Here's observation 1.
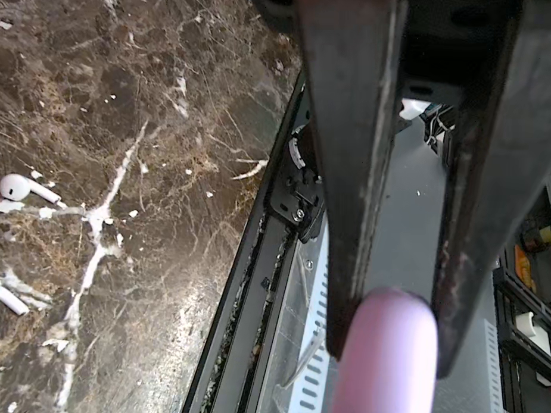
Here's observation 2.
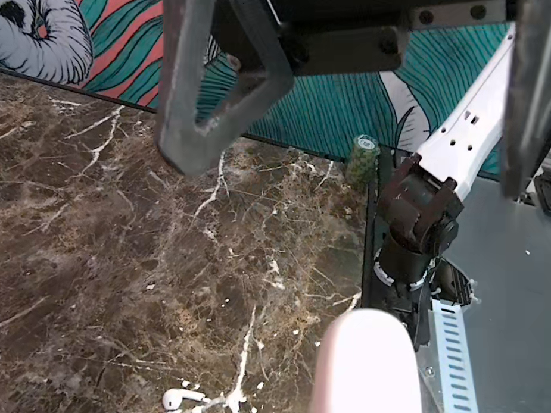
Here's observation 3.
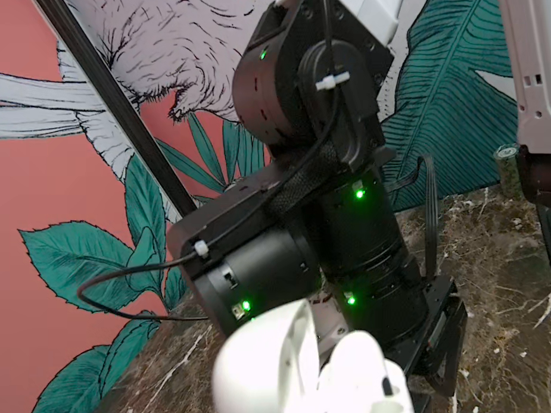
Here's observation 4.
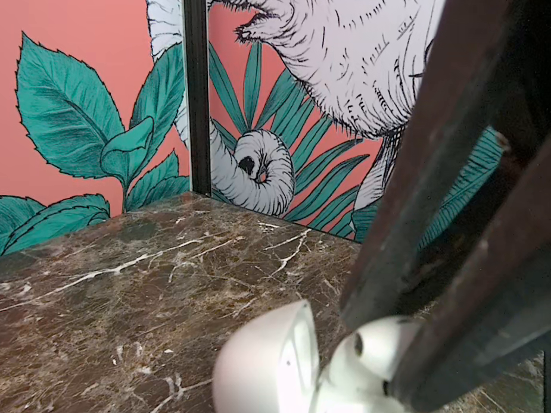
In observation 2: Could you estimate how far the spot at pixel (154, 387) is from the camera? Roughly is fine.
Around 38 cm
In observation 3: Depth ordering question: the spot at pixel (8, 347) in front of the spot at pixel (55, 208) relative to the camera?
Yes
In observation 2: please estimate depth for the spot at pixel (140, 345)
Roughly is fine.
Around 41 cm
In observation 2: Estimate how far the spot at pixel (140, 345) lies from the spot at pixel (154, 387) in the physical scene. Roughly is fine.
Around 5 cm
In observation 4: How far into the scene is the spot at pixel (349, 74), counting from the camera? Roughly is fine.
Around 73 cm
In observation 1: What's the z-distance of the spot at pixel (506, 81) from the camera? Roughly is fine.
Around 7 cm
